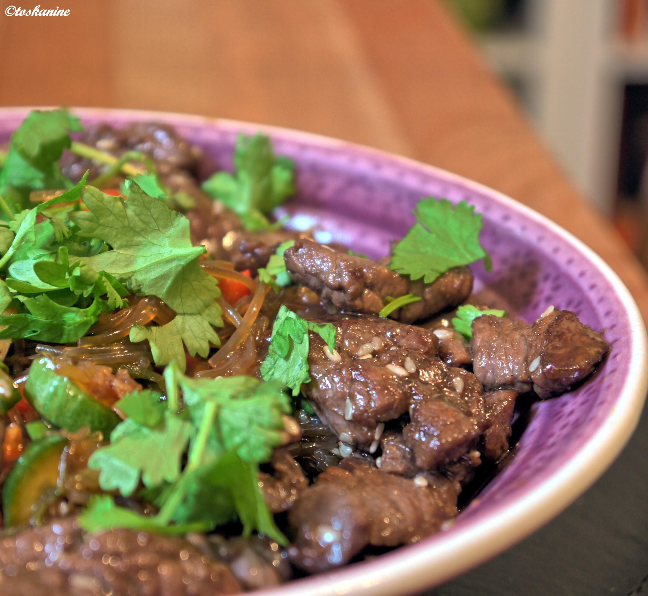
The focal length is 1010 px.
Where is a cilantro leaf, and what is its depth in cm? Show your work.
Pixel: (153, 260)
Opposite edges: (91, 187), (218, 344)
Size in the image = √((218 - 91)² + (344 - 187)²) = 202 px
True size ≈ 5.1 cm
Depth = focal length · true size / size in the image = 1010 · 5.1 / 202 = 25.5 cm
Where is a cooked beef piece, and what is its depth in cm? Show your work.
Pixel: (372, 282)
Opposite edges: (286, 265), (461, 300)
Size in the image = √((461 - 286)² + (300 - 265)²) = 178 px
True size ≈ 4.8 cm
Depth = focal length · true size / size in the image = 1010 · 4.8 / 178 = 27.2 cm
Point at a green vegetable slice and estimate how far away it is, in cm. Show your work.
Pixel: (65, 401)
Opposite edges: (28, 376), (111, 430)
Size in the image = √((111 - 28)² + (430 - 376)²) = 99 px
True size ≈ 2.3 cm
Depth = focal length · true size / size in the image = 1010 · 2.3 / 99 = 23.5 cm
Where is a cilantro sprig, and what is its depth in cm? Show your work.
Pixel: (207, 447)
Opposite edges: (79, 517), (289, 407)
Size in the image = √((289 - 79)² + (517 - 407)²) = 237 px
True size ≈ 5.1 cm
Depth = focal length · true size / size in the image = 1010 · 5.1 / 237 = 21.7 cm
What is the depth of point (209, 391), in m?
0.223
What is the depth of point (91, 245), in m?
0.259
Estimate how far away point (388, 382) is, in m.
0.244
